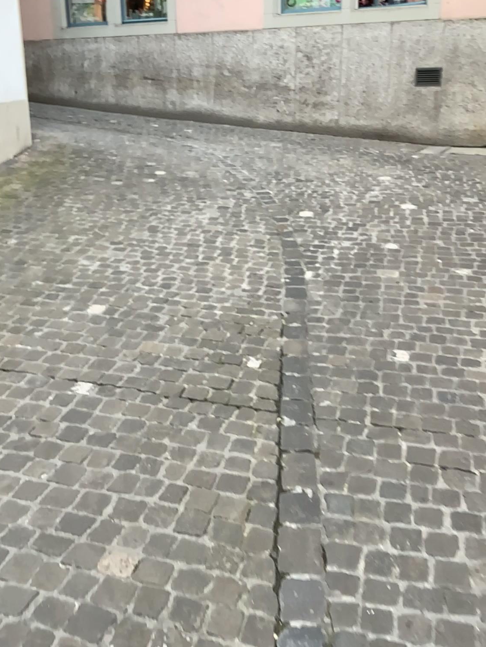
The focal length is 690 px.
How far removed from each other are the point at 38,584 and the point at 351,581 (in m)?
0.84

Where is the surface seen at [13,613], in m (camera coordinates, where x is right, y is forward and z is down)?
(-0.58, 1.79, 0.74)

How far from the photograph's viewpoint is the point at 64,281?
3873 millimetres

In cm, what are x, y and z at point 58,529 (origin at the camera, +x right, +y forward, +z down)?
(-55, 207, 61)

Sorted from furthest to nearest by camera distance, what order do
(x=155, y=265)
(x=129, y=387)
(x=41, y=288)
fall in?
(x=155, y=265), (x=41, y=288), (x=129, y=387)

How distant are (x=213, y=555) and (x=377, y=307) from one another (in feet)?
6.23

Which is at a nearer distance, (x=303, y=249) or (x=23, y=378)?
(x=23, y=378)

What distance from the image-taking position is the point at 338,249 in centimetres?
434

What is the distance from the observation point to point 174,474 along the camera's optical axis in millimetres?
2328

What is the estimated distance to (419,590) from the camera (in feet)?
6.14

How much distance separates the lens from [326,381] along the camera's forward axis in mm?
2892

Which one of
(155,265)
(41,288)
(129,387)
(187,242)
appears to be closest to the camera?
(129,387)

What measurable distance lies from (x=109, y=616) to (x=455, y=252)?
3.17 metres

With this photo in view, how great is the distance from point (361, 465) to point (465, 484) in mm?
334

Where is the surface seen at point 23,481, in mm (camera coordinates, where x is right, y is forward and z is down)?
(-718, 2278, 515)

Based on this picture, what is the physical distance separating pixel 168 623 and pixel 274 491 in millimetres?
598

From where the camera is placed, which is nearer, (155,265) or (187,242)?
(155,265)

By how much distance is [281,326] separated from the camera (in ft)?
11.1

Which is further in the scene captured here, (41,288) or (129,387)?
(41,288)

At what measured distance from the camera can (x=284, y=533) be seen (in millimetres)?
2090

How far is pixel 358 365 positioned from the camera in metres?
3.01

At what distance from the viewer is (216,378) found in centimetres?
292

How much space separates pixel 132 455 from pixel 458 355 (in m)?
1.52
